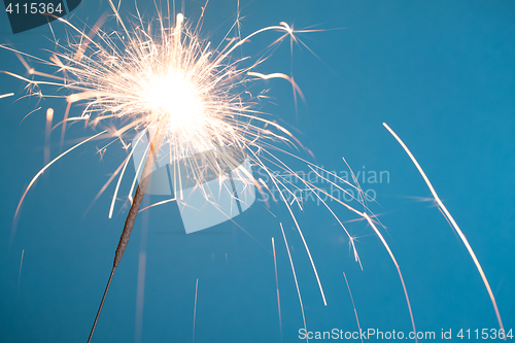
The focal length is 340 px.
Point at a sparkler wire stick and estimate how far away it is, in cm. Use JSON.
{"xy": [133, 211], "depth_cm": 11.7}
